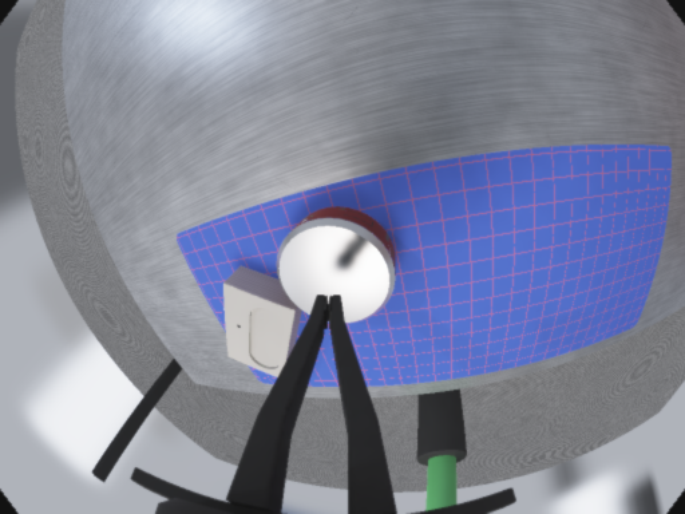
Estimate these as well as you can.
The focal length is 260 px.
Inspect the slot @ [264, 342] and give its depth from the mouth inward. 0.4 centimeters.
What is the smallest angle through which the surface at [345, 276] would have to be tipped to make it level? 0°.
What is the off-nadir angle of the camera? 29°.
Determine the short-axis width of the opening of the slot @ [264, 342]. 3.4 centimeters.
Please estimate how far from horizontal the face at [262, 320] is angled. 0°.
